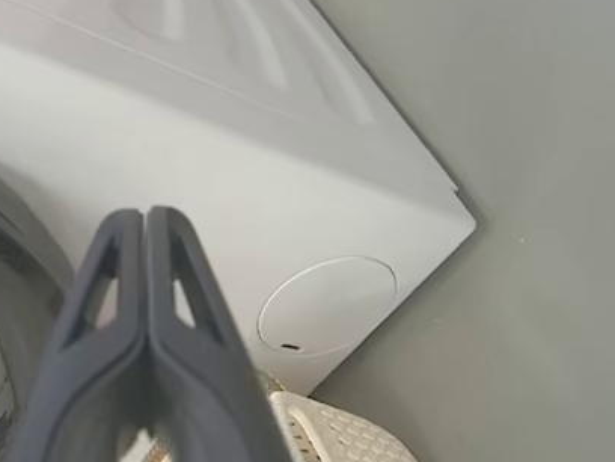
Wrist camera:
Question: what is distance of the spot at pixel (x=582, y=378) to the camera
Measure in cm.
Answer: Its depth is about 49 cm.

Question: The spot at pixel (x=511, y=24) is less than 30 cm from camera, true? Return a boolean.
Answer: False

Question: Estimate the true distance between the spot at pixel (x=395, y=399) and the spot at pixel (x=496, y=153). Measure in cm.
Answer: approx 19 cm

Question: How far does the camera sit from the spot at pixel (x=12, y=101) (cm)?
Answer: Its depth is about 34 cm.

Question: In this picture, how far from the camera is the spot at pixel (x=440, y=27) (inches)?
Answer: Roughly 25 in.

